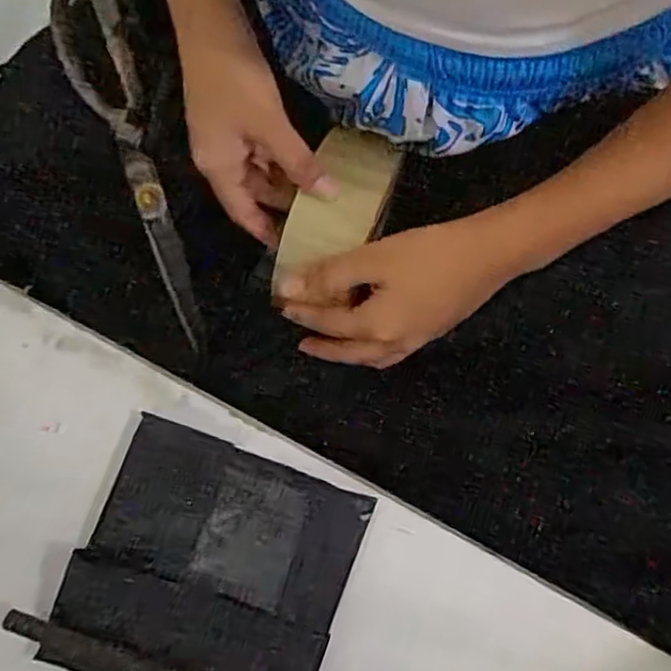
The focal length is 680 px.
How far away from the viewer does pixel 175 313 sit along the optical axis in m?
0.484

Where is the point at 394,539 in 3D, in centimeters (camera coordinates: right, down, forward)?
(3.2, 10.6, 36.3)

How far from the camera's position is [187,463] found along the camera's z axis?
14.48 inches

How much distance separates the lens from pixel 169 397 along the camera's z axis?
378 millimetres

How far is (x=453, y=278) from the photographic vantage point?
373mm

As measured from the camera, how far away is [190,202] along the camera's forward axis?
0.458m

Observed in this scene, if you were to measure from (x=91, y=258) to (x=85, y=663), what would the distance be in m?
0.242

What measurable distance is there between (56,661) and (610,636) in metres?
0.278

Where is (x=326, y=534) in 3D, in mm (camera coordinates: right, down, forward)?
(-3, 101, 361)

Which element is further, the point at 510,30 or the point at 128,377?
the point at 128,377

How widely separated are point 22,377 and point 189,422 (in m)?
0.093

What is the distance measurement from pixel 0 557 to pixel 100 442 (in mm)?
76

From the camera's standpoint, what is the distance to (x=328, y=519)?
36.2 centimetres

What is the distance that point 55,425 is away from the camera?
0.383 m

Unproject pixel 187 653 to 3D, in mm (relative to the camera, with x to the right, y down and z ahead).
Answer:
(-70, 153, 352)

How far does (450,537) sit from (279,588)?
9.1 cm

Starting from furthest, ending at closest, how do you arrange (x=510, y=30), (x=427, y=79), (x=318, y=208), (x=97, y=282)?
(x=97, y=282), (x=318, y=208), (x=427, y=79), (x=510, y=30)

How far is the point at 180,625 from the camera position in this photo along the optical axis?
1.157ft

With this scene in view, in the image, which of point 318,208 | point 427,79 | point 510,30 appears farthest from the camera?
point 318,208

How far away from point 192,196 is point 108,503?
0.199m

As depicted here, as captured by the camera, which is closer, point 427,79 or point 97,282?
point 427,79

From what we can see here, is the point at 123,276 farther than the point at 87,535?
Yes

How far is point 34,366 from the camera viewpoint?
385mm
